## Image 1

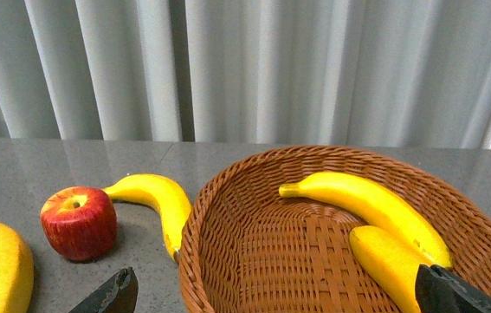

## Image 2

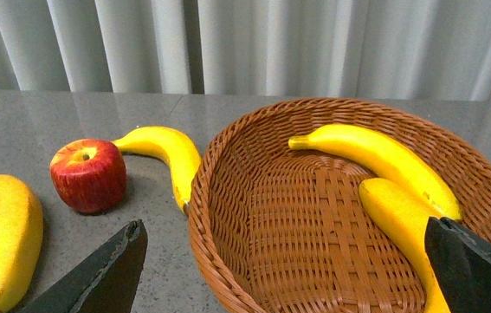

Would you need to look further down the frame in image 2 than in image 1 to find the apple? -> no
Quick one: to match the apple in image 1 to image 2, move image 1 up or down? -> up
